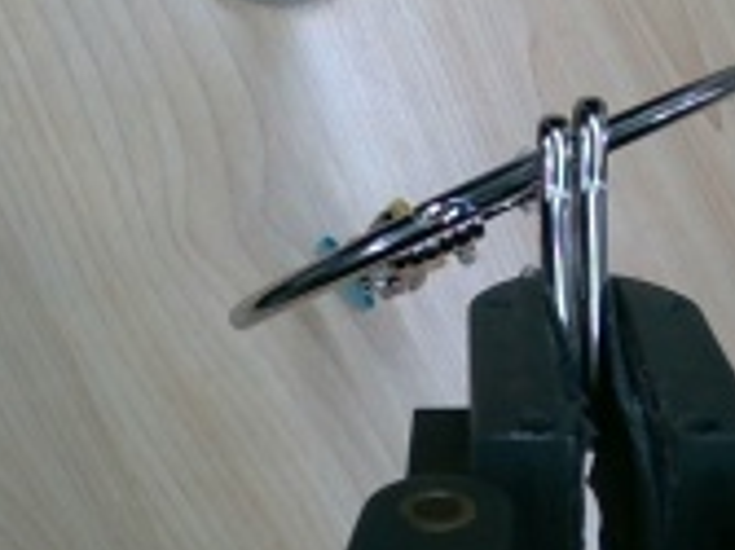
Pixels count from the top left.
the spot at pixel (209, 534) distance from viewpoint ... 30.7 cm.
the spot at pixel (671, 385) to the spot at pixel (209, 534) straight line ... 24.8 cm.
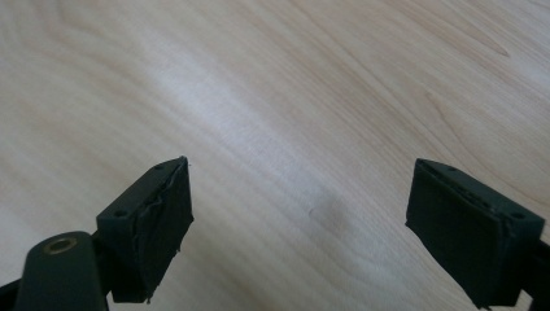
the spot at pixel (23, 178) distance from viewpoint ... 13.9 cm.
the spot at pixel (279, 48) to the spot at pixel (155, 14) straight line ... 7.6 cm.
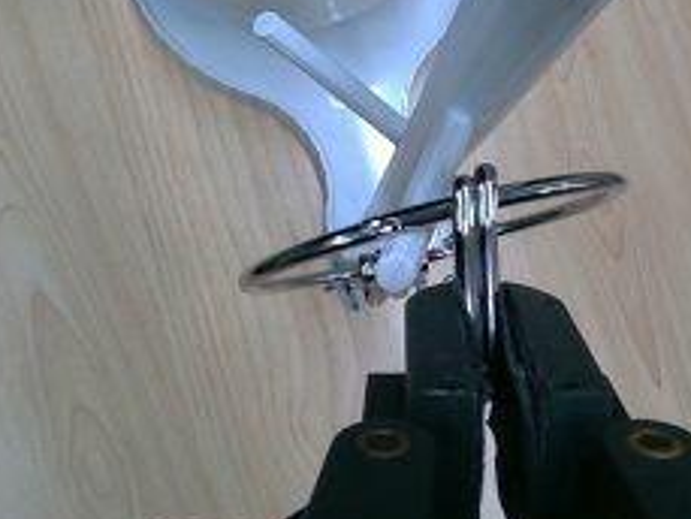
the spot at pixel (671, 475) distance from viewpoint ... 6.1 cm.
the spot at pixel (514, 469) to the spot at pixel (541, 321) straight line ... 2.2 cm.
